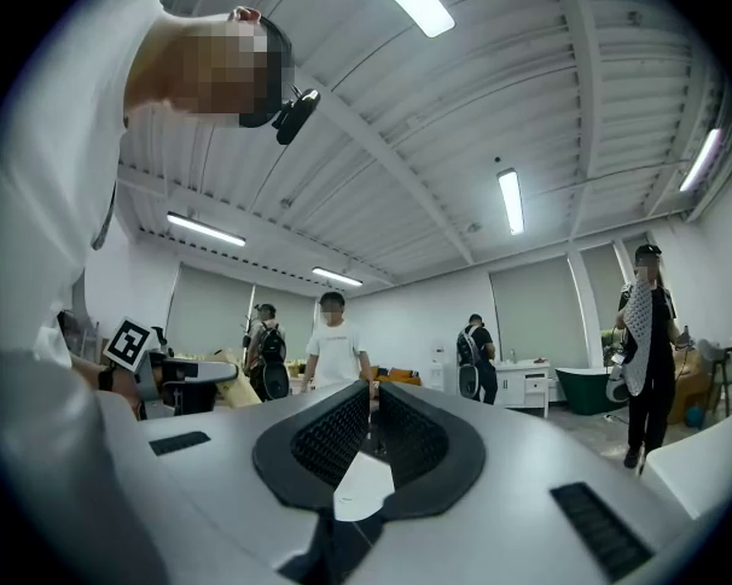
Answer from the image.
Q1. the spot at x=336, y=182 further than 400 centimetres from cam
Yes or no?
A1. no

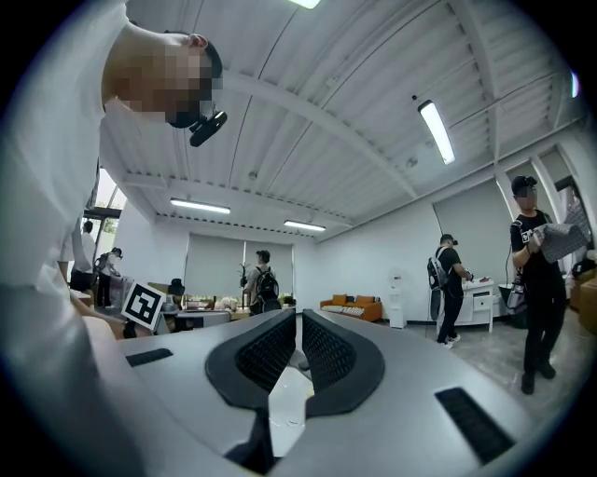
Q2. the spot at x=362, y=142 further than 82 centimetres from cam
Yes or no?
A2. yes

